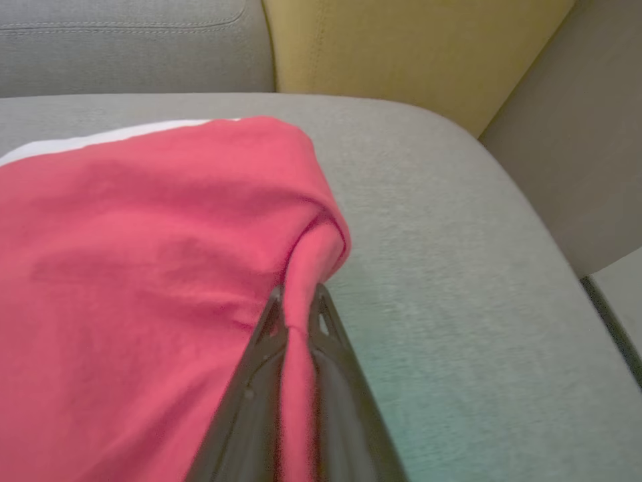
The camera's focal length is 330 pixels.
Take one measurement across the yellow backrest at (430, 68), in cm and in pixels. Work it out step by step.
Real size ≈ 30.4 cm
Opposite edges: (275, 68), (528, 68)
Size in the image = 528 - 275 = 253 px
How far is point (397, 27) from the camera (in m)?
0.320
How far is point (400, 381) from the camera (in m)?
0.147
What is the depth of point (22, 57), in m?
0.330
